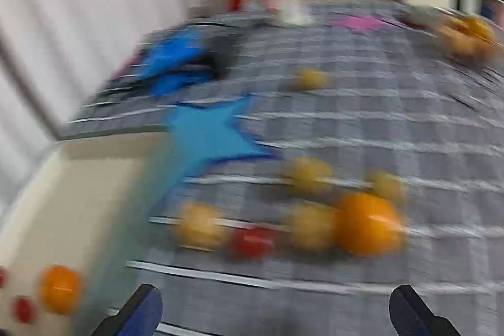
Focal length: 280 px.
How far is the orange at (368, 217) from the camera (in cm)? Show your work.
Actual size: about 3.3 cm
Edges: (368, 193), (368, 254)
Size in pixels = 254 - 193 = 61 px
Depth = focal length * actual size / size in pixels = 280 * 3.3 / 61 = 15.1 cm
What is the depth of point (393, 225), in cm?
14.0
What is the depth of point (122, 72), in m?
0.413
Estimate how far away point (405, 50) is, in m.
0.297
